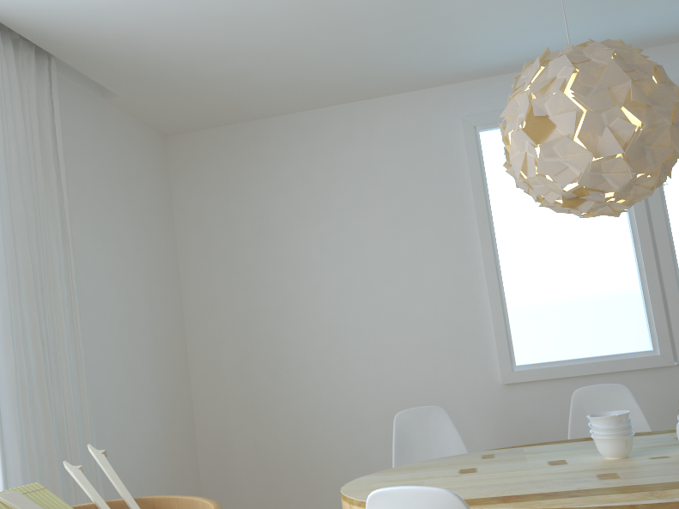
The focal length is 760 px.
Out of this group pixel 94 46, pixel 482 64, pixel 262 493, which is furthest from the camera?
pixel 262 493

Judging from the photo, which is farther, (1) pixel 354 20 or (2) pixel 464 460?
(1) pixel 354 20

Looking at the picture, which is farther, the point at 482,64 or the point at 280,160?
the point at 280,160

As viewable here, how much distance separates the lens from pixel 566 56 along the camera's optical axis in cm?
258

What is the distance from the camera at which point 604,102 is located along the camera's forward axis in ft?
8.06

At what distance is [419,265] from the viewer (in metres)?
4.55

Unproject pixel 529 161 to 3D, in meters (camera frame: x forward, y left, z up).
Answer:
(2.64, -0.66, 0.32)

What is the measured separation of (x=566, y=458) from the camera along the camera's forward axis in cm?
288

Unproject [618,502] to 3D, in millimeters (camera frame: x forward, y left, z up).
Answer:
(2169, -782, -696)

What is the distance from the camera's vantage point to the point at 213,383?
4713mm

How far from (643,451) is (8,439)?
233 centimetres

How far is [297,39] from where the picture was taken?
142 inches

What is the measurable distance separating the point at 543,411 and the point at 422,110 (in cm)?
190

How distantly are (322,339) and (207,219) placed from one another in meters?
1.06

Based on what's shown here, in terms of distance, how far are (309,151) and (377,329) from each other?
1176 mm

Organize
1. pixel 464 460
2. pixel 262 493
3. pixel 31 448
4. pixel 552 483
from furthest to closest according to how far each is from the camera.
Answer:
pixel 262 493
pixel 464 460
pixel 31 448
pixel 552 483

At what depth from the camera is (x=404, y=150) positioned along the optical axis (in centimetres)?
462

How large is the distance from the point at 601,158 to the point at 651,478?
3.34 ft

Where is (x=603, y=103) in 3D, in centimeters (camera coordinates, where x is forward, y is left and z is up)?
(245, -85, 49)

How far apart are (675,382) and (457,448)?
1.44 meters

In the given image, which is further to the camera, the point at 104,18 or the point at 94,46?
the point at 94,46

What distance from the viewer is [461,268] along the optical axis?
14.8 ft

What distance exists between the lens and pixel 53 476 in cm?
291
